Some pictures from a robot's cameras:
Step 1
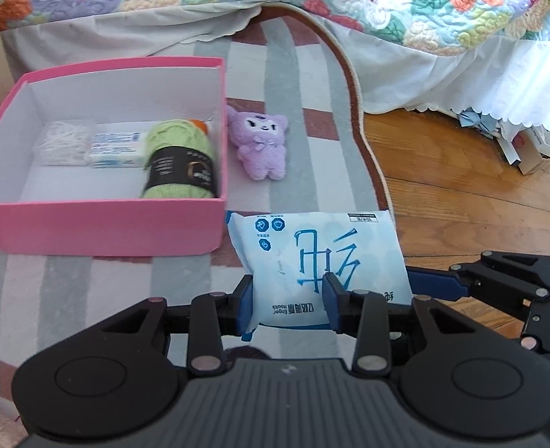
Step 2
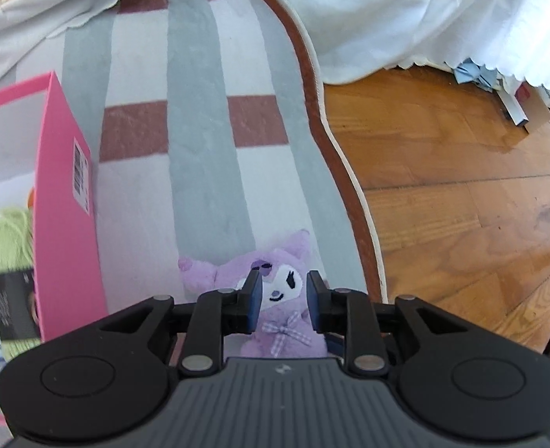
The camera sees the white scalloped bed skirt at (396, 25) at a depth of 26.0 cm.
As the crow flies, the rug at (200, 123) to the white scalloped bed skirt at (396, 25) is 25.1 cm.
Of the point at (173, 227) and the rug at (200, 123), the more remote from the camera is the rug at (200, 123).
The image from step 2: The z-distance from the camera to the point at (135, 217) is 22.4 cm.
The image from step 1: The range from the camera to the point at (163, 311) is 8.8 cm.
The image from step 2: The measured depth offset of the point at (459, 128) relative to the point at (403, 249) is 11.3 cm.
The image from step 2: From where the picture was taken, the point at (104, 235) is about 21.1 cm away.
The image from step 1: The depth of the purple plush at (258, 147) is 33.1 cm.
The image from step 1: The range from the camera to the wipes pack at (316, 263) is 16.2 cm.
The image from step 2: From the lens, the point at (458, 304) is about 28.2 cm away.
